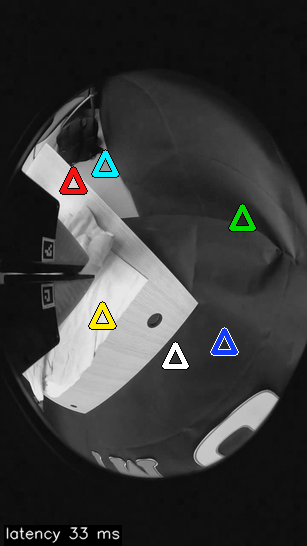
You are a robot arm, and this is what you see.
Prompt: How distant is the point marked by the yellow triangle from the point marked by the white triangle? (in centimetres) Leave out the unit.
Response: 30.7

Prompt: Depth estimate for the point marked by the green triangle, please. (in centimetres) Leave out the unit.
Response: 25.7

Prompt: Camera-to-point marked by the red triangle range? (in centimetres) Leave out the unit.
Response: 17.7

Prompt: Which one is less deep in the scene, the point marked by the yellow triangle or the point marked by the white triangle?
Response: point marked by the yellow triangle

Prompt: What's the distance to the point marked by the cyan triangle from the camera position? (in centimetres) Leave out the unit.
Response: 60.3

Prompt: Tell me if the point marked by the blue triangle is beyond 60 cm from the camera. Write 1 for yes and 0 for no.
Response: 0

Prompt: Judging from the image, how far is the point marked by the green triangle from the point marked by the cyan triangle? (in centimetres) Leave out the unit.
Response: 87.5

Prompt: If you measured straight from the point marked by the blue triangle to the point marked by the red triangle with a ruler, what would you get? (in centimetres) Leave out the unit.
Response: 55.4

